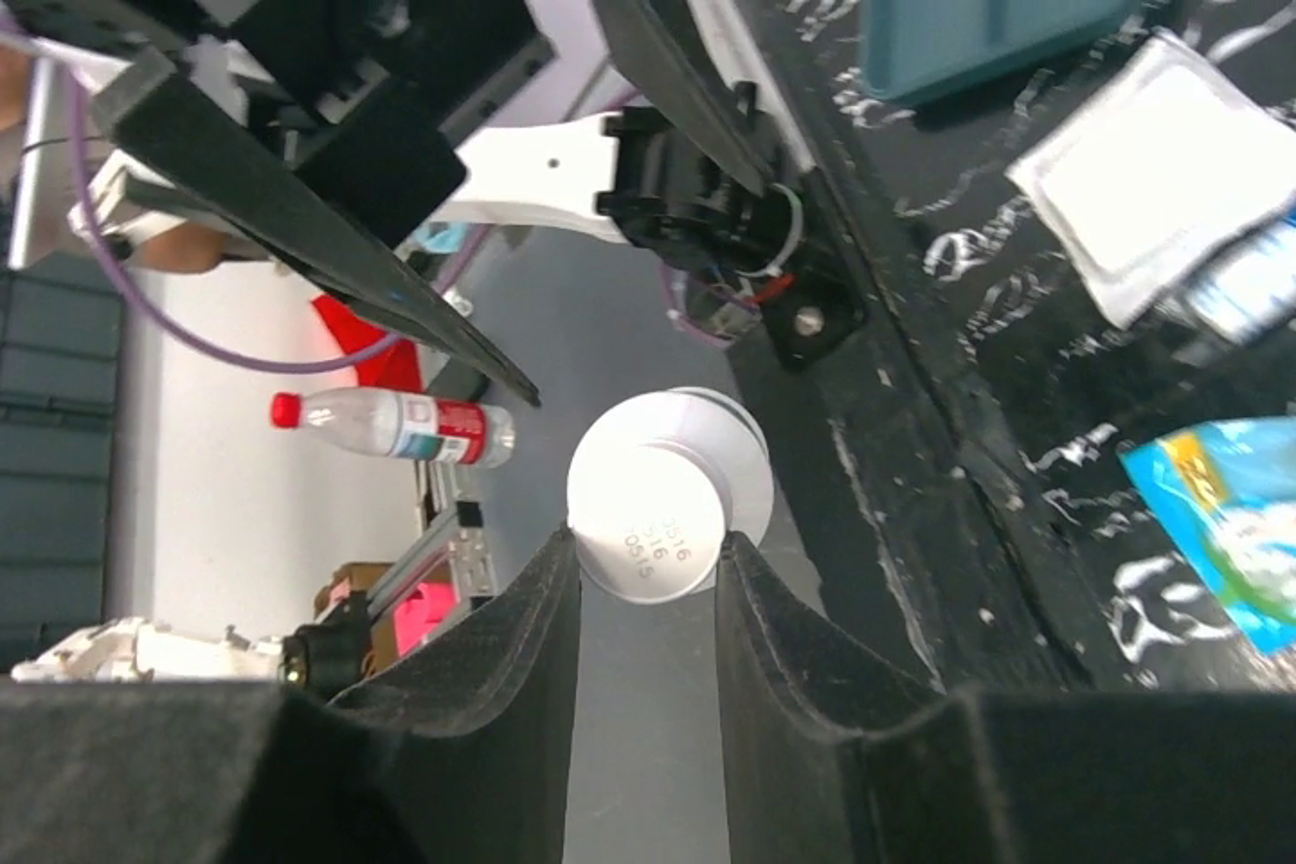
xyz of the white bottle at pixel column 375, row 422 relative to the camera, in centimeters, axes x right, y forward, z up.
(-25.9, 70.7, 1.6)
